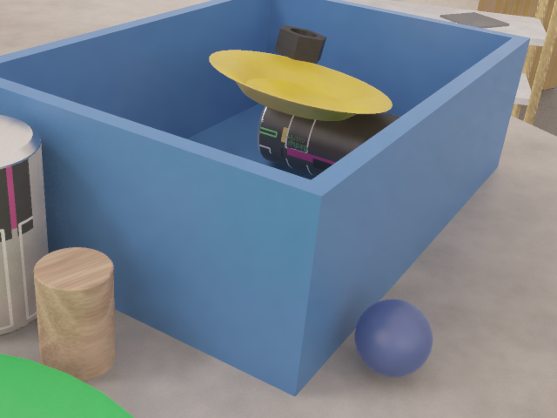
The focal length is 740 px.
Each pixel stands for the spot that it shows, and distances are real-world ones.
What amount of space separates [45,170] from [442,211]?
0.288m

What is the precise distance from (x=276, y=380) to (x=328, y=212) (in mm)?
104

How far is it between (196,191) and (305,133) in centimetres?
23.3

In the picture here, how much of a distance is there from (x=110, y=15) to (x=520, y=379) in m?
0.830

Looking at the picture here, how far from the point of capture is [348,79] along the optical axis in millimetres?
620

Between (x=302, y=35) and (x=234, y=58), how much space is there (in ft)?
0.235

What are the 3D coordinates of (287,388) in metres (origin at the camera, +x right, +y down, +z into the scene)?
(0.005, 0.096, 0.394)

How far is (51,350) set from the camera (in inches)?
14.88

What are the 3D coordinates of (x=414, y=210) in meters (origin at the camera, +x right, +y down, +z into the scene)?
(0.088, 0.001, 0.485)

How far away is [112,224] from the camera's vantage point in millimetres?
418

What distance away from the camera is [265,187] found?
35.2cm

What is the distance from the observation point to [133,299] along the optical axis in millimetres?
433

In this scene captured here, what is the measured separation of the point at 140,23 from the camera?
575 mm

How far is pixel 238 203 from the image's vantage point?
36.4 cm

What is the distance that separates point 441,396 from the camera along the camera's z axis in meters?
0.406

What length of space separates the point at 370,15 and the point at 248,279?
38.7cm

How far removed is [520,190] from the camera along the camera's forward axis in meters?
0.650

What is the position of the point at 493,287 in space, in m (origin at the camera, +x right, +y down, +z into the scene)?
(0.145, 0.053, 0.507)
